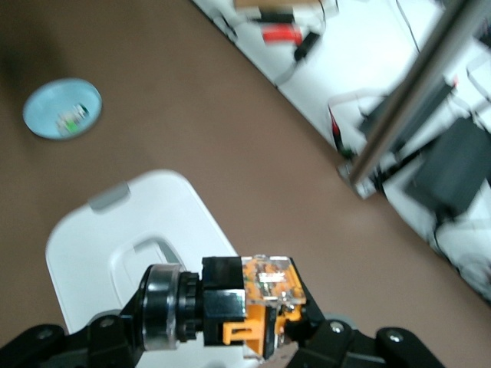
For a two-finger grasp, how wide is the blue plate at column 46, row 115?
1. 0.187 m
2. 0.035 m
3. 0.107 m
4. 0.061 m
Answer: 1
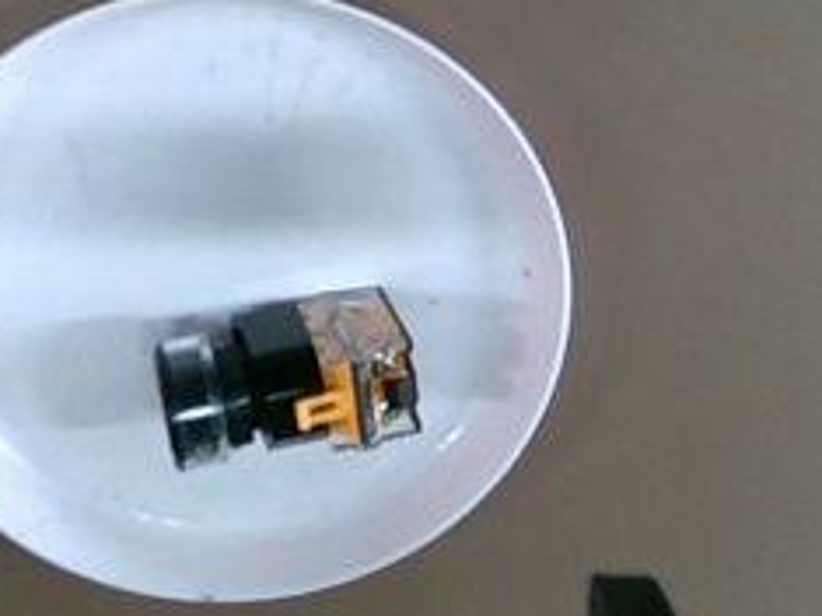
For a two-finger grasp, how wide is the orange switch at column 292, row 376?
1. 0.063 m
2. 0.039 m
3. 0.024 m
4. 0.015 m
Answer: 2
